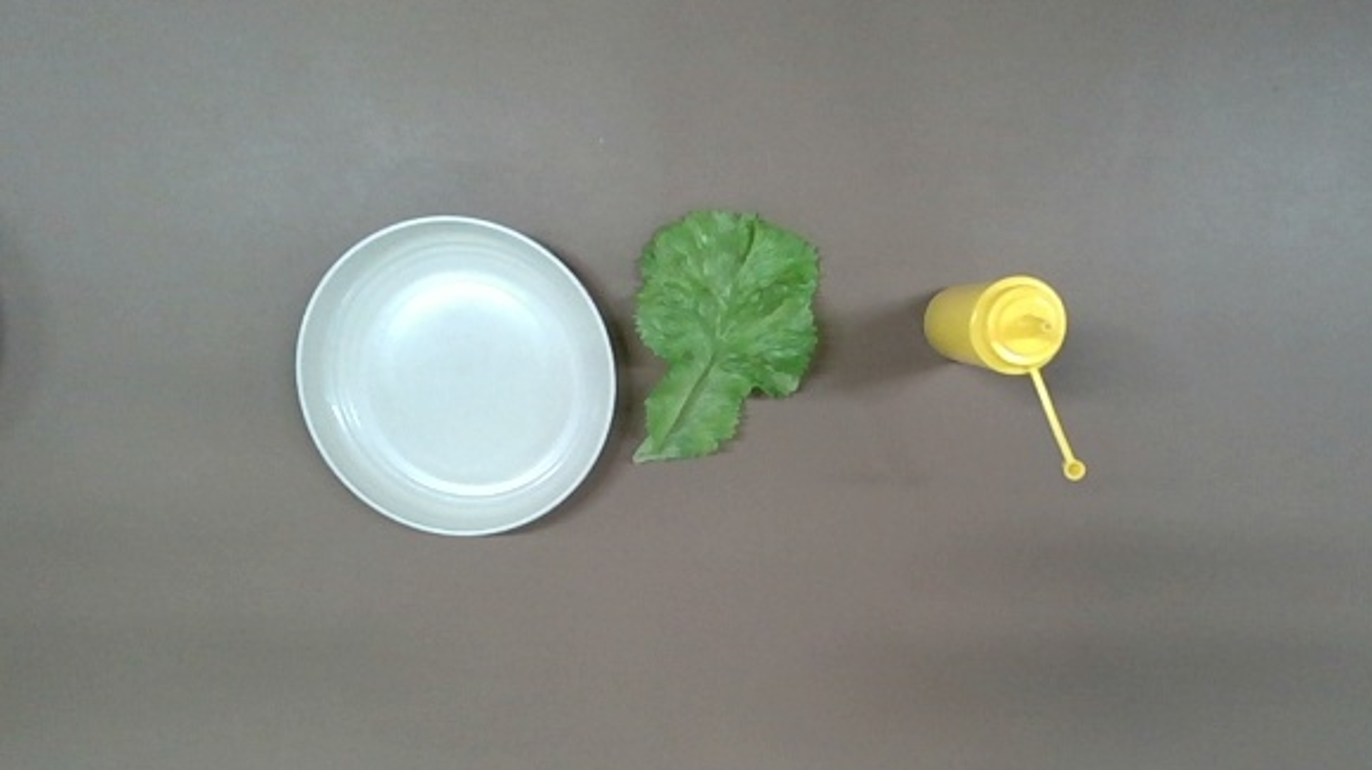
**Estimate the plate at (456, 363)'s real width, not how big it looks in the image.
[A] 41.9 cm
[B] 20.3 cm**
B

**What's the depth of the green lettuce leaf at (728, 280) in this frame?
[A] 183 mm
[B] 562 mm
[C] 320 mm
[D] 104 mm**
B

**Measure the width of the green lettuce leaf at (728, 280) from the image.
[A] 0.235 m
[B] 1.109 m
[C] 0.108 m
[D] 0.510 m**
C

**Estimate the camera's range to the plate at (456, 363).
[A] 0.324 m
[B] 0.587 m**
B

